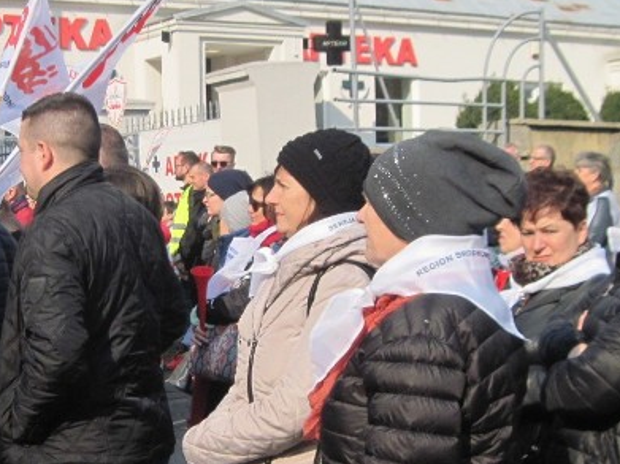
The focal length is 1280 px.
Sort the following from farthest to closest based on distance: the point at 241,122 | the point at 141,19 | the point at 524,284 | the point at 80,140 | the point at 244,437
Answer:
the point at 241,122 → the point at 141,19 → the point at 524,284 → the point at 80,140 → the point at 244,437

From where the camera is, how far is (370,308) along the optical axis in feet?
10.1

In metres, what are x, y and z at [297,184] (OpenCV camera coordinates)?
(-0.04, -0.14, 3.84)

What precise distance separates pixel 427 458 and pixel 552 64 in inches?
1464

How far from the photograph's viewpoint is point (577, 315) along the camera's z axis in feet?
14.4

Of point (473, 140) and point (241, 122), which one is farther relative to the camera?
point (241, 122)

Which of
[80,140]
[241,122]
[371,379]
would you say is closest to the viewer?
[371,379]

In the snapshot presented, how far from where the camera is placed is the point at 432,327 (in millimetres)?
2799

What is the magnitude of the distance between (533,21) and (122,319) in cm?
3546

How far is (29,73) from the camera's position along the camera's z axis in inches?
324

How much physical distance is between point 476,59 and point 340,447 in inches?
1411

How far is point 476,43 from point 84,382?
35073mm

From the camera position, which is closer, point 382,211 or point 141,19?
point 382,211

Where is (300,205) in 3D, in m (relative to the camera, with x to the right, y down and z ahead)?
(-0.03, -0.08, 3.84)

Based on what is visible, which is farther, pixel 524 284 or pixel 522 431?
pixel 524 284

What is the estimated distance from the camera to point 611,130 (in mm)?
13090

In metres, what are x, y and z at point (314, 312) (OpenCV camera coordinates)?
(0.01, 0.22, 3.54)

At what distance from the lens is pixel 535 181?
4982 mm

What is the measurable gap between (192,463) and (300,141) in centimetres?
102

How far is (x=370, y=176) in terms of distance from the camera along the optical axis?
3080 mm

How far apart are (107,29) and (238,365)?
97.3 ft

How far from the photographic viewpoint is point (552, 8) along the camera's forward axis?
39.9 metres

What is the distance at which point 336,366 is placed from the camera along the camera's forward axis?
3.13 m
